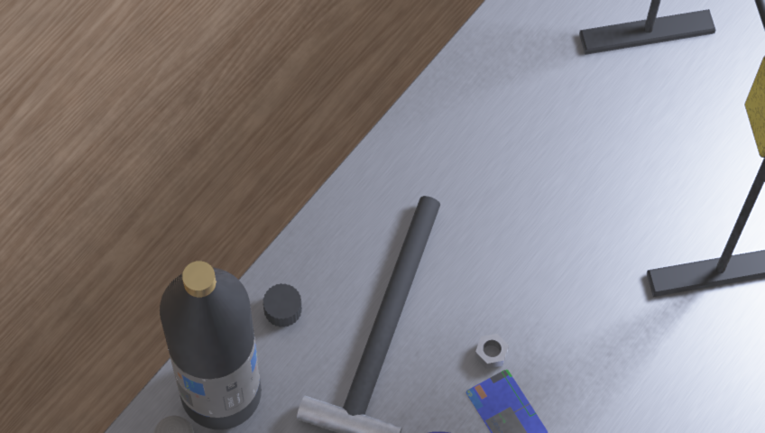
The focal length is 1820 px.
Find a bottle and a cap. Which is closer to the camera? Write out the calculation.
Bottle: pixel (212, 345), depth ≈ 174.8 cm
Cap: pixel (282, 305), depth ≈ 199.7 cm
Comparison: 174.8 < 199.7
Closer: bottle
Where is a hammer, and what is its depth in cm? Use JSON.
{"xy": [377, 337], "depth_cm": 198.1}
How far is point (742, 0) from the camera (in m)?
2.204
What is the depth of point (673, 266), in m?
2.037
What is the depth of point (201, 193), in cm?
289.3
